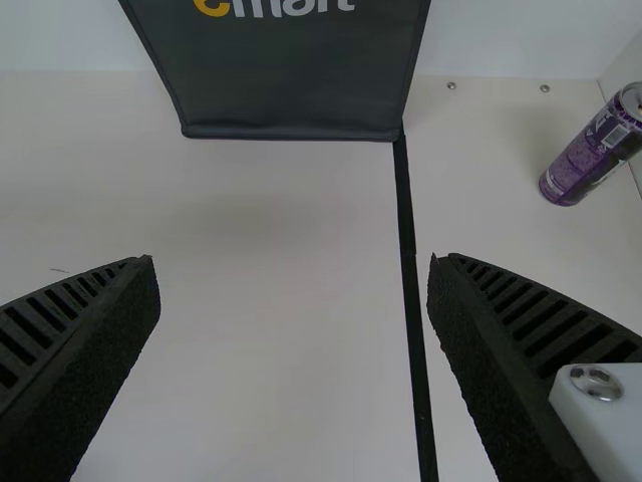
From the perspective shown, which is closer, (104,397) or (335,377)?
(104,397)

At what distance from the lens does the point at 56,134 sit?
54.3 centimetres

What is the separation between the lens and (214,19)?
39.0cm

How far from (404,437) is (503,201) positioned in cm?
31.1

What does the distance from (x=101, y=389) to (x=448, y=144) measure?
1.763ft

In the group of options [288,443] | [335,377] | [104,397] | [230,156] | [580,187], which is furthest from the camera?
[230,156]

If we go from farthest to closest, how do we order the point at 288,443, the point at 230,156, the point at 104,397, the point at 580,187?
the point at 230,156 → the point at 580,187 → the point at 288,443 → the point at 104,397

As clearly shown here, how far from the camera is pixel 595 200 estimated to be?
50.8cm

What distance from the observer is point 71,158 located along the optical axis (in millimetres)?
526

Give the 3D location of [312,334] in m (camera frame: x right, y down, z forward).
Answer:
(-0.010, 0.103, 0.431)

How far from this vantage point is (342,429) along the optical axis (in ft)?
1.285

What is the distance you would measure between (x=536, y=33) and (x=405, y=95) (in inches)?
8.84

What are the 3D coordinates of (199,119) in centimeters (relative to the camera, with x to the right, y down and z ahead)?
(-16.3, -15.9, 52.0)

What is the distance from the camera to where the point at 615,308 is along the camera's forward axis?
1.470 feet

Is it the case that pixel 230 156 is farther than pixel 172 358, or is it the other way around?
pixel 230 156

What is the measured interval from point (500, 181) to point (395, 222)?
15.7 centimetres

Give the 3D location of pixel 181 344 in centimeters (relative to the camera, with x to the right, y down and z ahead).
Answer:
(-15.2, 11.3, 42.4)

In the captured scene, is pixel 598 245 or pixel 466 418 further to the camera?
pixel 598 245

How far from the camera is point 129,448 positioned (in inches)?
15.04

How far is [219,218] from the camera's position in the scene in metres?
0.490

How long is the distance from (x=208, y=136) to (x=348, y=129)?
0.628 ft

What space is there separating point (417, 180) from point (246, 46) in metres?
0.262

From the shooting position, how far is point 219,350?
42.2 cm
